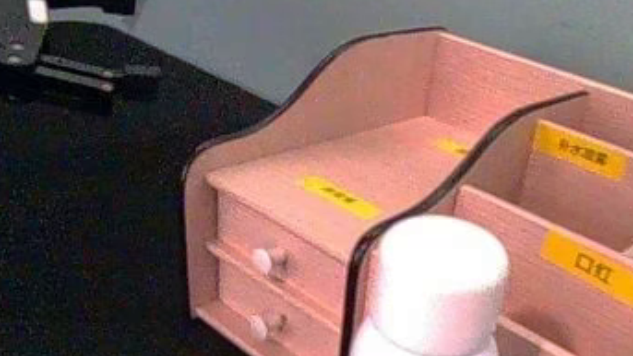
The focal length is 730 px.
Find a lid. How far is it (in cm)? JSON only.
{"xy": [436, 297], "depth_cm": 18.5}
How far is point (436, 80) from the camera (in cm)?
46.0
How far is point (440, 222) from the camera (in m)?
0.21
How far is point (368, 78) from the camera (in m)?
0.41
